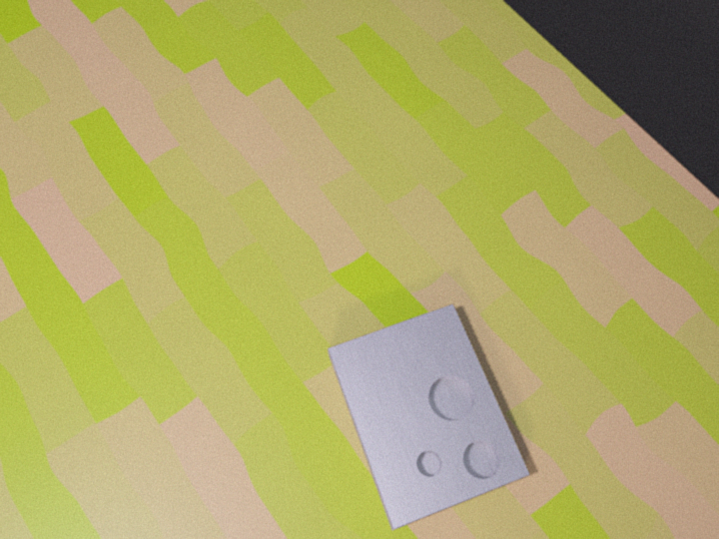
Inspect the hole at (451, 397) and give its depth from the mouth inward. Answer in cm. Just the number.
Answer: 0.8
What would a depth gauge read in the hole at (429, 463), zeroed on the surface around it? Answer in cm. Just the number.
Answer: 0.8
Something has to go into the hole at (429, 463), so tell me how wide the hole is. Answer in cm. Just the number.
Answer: 1.4
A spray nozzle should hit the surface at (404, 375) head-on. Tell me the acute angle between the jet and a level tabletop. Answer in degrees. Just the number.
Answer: 90
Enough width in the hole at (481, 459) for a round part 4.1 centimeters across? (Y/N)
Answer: N
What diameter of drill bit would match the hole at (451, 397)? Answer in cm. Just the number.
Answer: 2.6
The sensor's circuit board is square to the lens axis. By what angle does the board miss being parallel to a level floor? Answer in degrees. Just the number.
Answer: 23
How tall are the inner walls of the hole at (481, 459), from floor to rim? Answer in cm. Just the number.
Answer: 0.9
